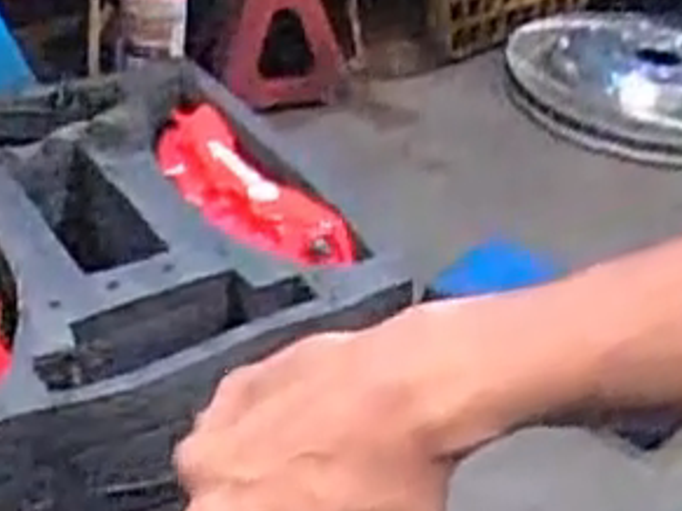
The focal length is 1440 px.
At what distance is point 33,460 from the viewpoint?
1049mm

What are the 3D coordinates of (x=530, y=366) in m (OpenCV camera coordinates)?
(0.064, 0.038, 0.497)

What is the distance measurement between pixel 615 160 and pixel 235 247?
717mm

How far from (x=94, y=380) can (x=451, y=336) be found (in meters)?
0.624

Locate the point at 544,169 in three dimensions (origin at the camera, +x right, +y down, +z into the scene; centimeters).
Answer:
(23.9, -10.1, 172.4)

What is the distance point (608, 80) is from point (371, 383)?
55.79 inches

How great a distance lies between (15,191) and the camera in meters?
1.260

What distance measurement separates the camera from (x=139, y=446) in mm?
1091

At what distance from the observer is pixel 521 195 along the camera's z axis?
169.7 centimetres

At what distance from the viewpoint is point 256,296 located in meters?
1.147

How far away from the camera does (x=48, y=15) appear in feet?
5.895

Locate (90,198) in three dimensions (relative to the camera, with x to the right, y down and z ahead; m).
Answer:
(-0.226, -0.052, 1.284)

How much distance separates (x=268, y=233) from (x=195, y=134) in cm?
14.9

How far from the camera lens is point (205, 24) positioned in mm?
1702

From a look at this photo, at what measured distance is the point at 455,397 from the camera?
493 mm

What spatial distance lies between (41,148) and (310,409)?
0.836 meters

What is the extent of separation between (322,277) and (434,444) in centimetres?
67.0

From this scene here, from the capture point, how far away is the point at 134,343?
111.4 cm

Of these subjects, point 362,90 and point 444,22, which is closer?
point 362,90
